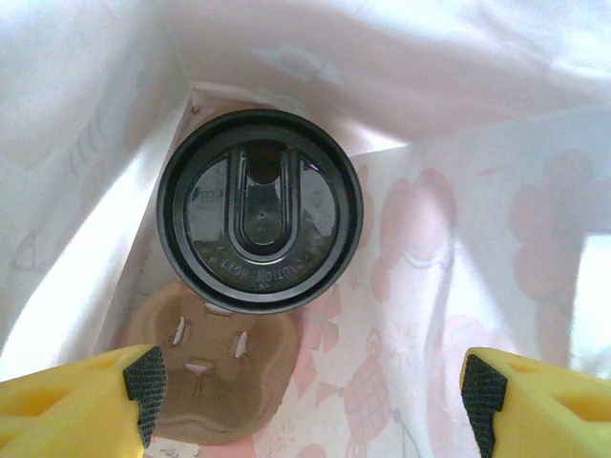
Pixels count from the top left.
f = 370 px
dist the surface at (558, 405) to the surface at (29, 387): 9.6 cm
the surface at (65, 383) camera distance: 7.1 cm
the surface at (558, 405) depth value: 6.3 cm
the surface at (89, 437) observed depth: 6.5 cm
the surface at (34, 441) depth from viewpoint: 5.5 cm
